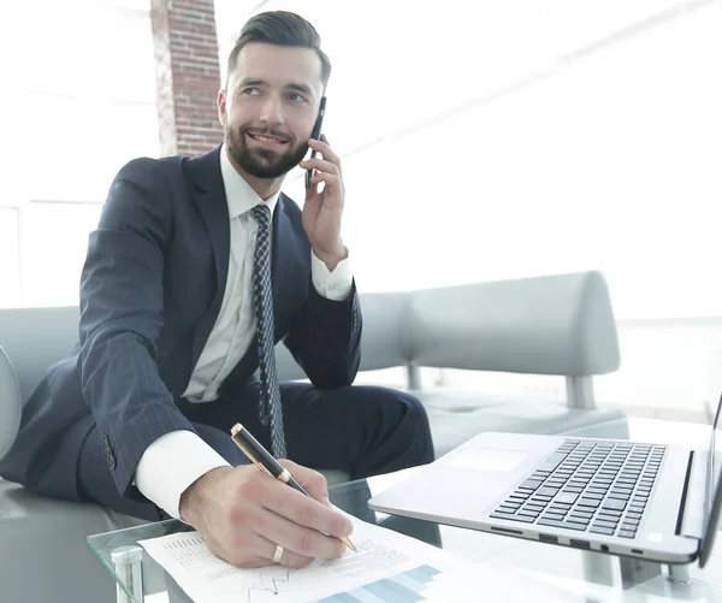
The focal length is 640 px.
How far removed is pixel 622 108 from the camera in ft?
12.1

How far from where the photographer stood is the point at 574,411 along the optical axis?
6.23ft

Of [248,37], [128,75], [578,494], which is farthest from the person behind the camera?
[128,75]

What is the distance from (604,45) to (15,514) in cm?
387

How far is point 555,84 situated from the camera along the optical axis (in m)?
4.14

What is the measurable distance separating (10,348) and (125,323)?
85 cm

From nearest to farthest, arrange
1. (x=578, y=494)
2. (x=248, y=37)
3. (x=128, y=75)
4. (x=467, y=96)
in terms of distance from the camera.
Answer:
1. (x=578, y=494)
2. (x=248, y=37)
3. (x=467, y=96)
4. (x=128, y=75)

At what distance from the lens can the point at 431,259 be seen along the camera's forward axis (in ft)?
17.5

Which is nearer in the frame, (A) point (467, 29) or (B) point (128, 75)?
(A) point (467, 29)

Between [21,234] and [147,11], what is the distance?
2.75 m

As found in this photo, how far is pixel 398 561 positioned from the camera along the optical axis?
0.62m

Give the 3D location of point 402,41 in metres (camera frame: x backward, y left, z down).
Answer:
(-5.54, -0.36, -2.25)

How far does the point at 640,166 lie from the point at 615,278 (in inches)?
25.8

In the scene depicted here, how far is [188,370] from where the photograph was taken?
49.8 inches

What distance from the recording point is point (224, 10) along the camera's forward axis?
742 centimetres

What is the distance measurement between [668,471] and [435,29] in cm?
491

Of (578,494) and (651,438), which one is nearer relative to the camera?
(578,494)

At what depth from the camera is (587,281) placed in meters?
1.96

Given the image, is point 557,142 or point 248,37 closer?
point 248,37

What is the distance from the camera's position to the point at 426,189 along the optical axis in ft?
17.6

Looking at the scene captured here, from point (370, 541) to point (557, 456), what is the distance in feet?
1.21

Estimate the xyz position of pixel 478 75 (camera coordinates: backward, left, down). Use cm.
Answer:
(-474, -87, -168)

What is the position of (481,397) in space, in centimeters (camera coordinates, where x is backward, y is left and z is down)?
(-220, -42, 33)
